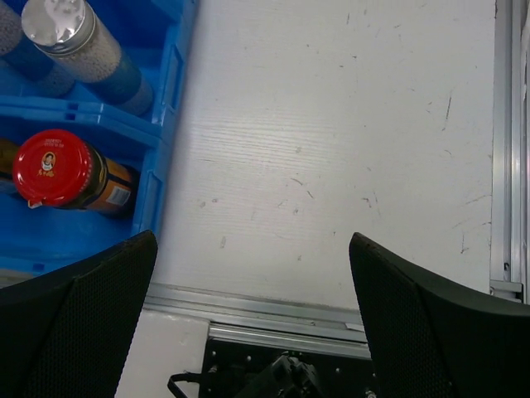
> Distance the end effector must still advance to come level with the tall pale silver-capped bottle @ <65, 28>, in centimetres? Tell me briefly.
Something like 19.6 centimeters.
> Exercise: find the lateral displacement from the fingertips to the tall pale silver-capped bottle @ <65, 28>. Report lengths in centimetres. Answer in a sentence.
I'd say 16.0 centimeters left.
> Determine if the end effector, advanced 6.5 centimeters along its pointing direction, would still be short of the short condiment bottle @ <60, 172>.
yes
> What's the sideways correction so the jaws line up with the short condiment bottle @ <60, 172>, in centimetres? Answer in a sentence.
My estimate is 16.1 centimeters left.
